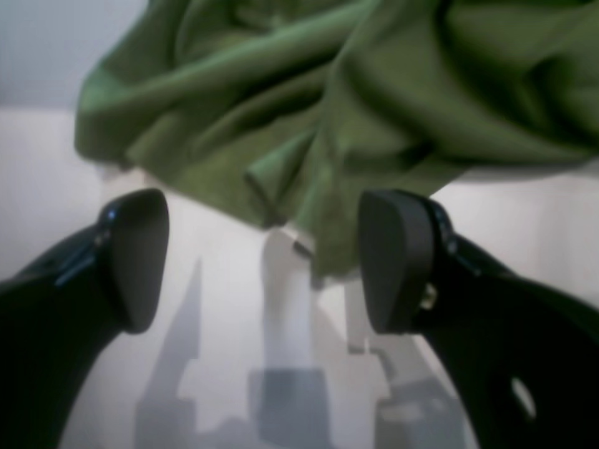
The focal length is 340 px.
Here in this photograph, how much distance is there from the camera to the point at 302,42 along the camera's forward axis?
0.483 feet

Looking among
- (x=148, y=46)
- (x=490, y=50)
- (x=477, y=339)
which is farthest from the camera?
(x=148, y=46)

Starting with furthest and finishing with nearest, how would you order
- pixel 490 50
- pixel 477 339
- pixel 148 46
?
pixel 148 46 → pixel 490 50 → pixel 477 339

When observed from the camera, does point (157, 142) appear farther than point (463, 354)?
Yes

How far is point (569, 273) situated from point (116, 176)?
212mm

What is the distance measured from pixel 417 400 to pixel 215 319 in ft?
0.300

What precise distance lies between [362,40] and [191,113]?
87 millimetres

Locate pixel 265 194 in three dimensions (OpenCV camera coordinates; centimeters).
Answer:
(-1.5, -1.3, 14.6)

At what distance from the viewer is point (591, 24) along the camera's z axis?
0.116 metres

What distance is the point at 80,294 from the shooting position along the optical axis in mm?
67

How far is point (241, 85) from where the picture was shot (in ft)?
0.516

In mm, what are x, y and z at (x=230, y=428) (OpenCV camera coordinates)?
(-31, 91, 148)

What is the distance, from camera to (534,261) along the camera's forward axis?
13.4 cm

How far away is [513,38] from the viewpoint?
11.6 centimetres

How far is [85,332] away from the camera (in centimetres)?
6.9

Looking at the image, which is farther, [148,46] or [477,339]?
[148,46]

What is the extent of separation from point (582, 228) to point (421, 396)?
0.087 meters

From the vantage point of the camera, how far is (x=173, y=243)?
0.552 feet

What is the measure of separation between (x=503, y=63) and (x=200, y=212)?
0.136 meters

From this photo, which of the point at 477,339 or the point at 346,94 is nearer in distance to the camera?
the point at 477,339

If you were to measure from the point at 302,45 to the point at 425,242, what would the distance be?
0.111 metres

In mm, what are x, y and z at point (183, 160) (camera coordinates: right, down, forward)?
(-60, -33, 171)

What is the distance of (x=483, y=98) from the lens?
131 mm
